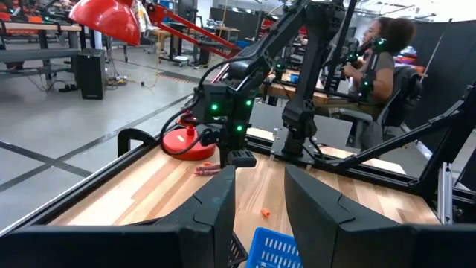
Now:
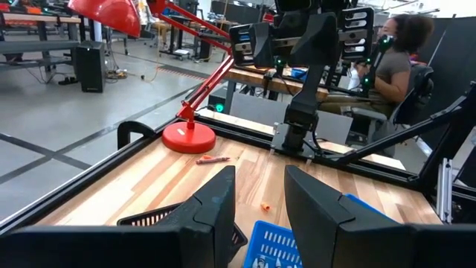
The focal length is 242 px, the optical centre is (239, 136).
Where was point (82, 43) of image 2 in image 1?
[83, 51]
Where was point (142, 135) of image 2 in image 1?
[142, 142]
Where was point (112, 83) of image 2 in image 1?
[112, 90]
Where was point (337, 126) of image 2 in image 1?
[336, 130]
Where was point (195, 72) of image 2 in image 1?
[194, 78]
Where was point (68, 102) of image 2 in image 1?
[68, 109]
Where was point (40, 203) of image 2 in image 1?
[40, 212]
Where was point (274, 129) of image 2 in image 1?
[273, 135]
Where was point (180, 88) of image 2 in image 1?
[180, 94]
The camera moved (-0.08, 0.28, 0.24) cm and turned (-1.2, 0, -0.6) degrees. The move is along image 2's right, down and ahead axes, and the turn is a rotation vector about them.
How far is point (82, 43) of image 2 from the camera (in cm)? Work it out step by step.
In image 1: (83, 51)
Lens distortion: small
With the camera's turn undone = (83, 51) rotated by (1.2, 0, 0.6) degrees = (83, 44)
Disparity in x = 83 - 82 = 1 px, too small to triangulate
Estimated depth ≈ 329.7 cm
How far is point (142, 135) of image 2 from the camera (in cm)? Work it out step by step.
In image 1: (142, 142)
Lens distortion: small
With the camera's turn undone = (142, 142) rotated by (1.2, 0, 0.6) degrees = (142, 136)
Disparity in y = 136 - 135 = 1 px, too small to triangulate
Estimated depth ≈ 64.3 cm
